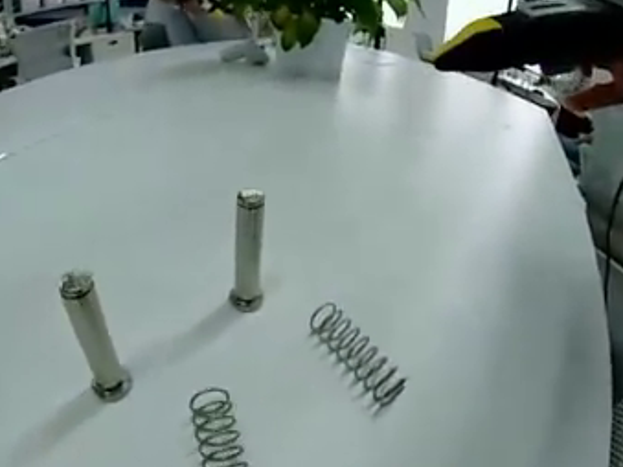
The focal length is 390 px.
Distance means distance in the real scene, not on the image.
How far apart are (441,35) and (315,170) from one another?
17.263 ft

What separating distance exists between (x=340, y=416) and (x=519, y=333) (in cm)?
12.8

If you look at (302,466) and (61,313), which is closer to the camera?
(302,466)

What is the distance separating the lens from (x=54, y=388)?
0.125 metres

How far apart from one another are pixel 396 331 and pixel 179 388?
0.350 feet

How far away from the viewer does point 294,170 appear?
32.8 cm

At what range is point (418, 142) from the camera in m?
0.462

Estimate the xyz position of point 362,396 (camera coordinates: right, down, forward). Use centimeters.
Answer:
(2.3, 6.6, 15.0)

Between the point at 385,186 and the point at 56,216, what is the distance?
10.19 inches

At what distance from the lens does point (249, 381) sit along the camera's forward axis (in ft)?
0.484

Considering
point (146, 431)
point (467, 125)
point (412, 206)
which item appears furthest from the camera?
point (467, 125)

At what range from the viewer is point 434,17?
443.4cm

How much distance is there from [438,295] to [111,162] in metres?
0.286

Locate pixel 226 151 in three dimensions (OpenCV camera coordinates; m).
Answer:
(-0.075, -0.077, 0.350)

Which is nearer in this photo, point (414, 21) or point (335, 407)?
point (335, 407)

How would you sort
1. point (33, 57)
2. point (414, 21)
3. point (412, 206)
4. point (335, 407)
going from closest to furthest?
1. point (335, 407)
2. point (412, 206)
3. point (33, 57)
4. point (414, 21)

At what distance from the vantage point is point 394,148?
1.386 ft

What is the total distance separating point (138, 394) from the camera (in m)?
0.132

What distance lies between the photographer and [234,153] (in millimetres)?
346

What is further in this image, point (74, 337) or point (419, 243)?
point (419, 243)

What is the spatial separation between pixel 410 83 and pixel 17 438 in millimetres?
1011

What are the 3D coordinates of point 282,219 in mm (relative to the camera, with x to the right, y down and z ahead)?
(-19, -9, 256)

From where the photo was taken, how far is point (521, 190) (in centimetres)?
40.6
